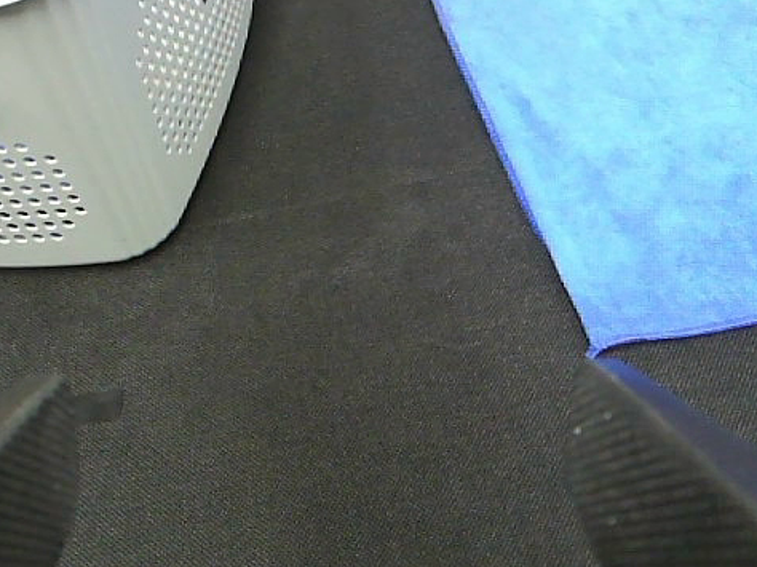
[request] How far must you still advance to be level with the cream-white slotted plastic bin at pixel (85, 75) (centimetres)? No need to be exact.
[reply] Around 25 centimetres to go.
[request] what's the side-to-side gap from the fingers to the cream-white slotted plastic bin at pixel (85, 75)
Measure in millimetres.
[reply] Just about 97 millimetres left.
